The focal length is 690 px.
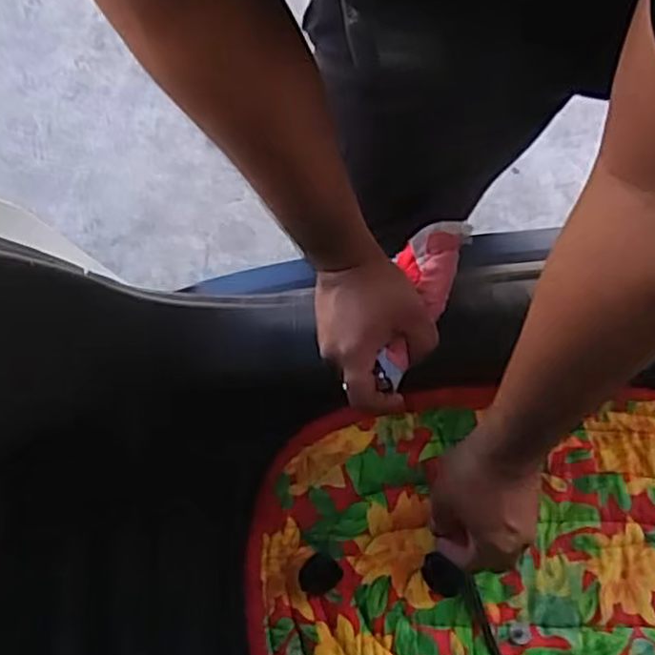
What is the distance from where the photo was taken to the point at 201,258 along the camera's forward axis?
4.531ft

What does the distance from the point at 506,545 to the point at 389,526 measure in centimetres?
13.8

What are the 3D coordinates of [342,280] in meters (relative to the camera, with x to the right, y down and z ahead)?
(0.010, -0.037, 0.561)

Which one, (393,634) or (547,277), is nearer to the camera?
(547,277)

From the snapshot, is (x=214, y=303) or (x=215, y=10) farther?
(x=214, y=303)

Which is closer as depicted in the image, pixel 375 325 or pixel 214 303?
pixel 375 325

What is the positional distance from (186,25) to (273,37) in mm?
61

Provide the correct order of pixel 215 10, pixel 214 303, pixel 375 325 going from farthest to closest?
pixel 214 303
pixel 375 325
pixel 215 10

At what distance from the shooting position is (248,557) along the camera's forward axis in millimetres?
638

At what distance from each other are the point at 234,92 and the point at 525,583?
1.622ft

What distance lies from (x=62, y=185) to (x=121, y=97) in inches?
9.91

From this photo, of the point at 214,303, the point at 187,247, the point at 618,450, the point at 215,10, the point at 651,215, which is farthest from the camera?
the point at 187,247

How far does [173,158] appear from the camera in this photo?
1.468 meters

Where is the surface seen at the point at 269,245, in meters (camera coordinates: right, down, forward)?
(-0.121, -0.163, 1.387)

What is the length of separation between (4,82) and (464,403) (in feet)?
4.800

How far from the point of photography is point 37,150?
1.514 metres

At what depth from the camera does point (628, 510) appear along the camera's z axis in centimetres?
66.2

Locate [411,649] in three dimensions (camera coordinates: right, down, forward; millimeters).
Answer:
(74, 291, 617)

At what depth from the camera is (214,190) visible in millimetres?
1420

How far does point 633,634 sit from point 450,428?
23.8cm

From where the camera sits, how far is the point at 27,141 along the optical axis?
152.2 centimetres

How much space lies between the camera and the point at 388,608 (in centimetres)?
62.5

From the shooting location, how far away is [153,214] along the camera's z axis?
56.51 inches
